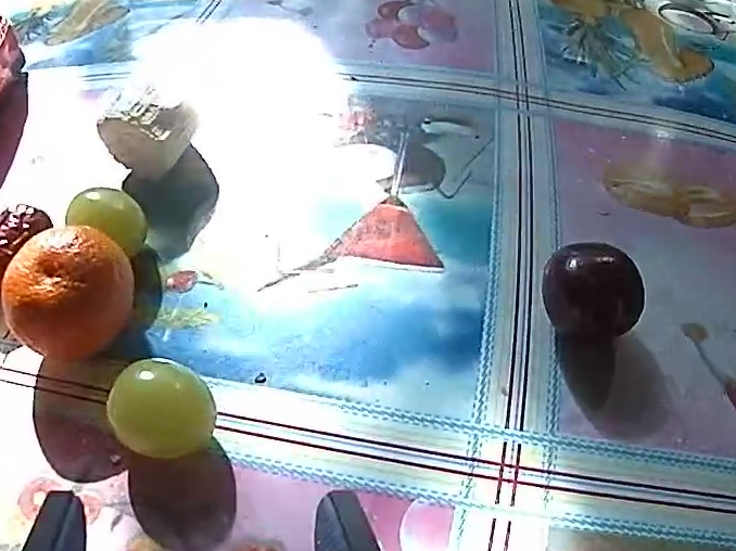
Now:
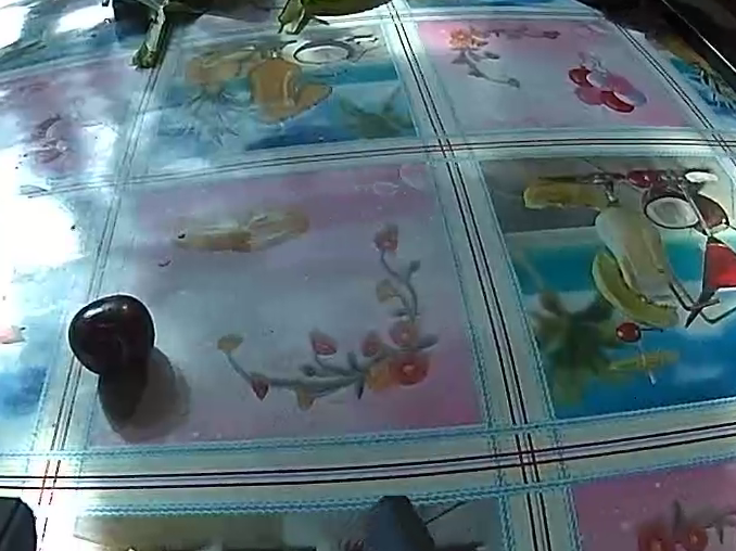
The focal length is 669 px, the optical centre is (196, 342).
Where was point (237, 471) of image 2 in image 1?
[724, 494]
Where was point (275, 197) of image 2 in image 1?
[701, 170]
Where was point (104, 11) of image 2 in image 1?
out of view
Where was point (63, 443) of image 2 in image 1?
[521, 421]
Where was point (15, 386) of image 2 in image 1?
[440, 328]
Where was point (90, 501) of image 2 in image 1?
[567, 508]
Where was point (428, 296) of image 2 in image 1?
out of view
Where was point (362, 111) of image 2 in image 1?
out of view
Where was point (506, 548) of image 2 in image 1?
out of view
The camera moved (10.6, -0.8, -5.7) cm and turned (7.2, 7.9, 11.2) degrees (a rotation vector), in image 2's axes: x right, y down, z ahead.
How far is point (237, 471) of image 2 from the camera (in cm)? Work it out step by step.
Match in image 1: (724, 494)
Lens distortion: too large to triangulate
Depth by eye ≈ 19.3 cm
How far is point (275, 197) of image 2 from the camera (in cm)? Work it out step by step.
Match in image 1: (701, 170)
Lens distortion: too large to triangulate
Depth by eye ≈ 26.8 cm
